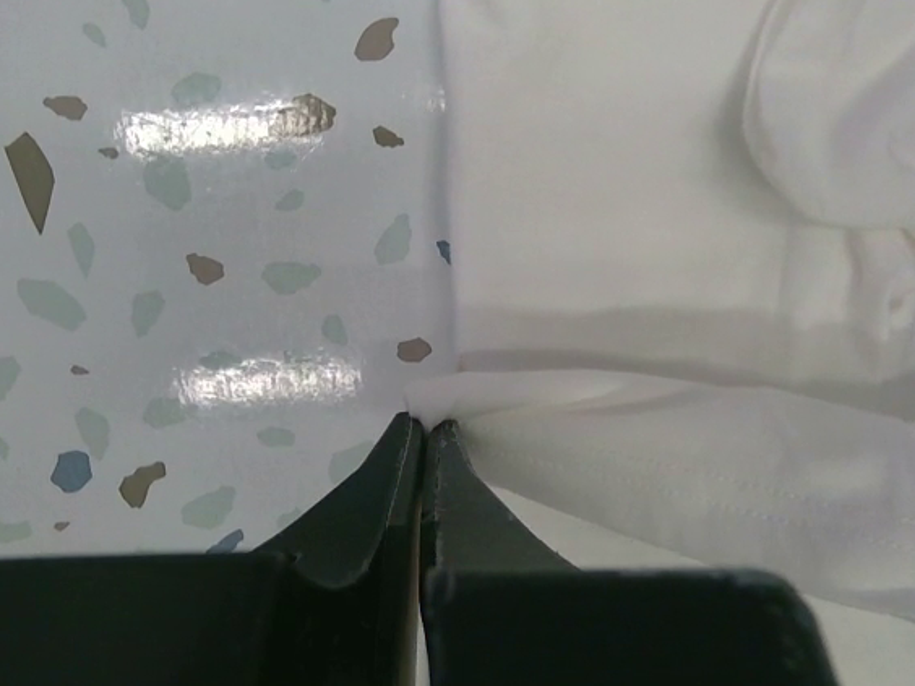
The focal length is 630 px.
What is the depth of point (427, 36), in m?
0.17
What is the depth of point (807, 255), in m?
0.18
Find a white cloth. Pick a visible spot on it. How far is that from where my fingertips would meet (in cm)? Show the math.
Where the fingertips would meet: at (426, 429), depth: about 14.8 cm
White cloth: at (810, 490), depth: about 15.6 cm
Ahead = object depth - fingertip depth = 15.6 - 14.8 = 0.8 cm
Right of the fingertips: about 9.5 cm
Down from the fingertips: about 1.7 cm
Straight-line distance = sqrt(ahead^2 + right^2 + down^2) = sqrt(0.8^2 + 9.5^2 + 1.7^2) = 9.7 cm
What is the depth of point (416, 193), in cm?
18.1
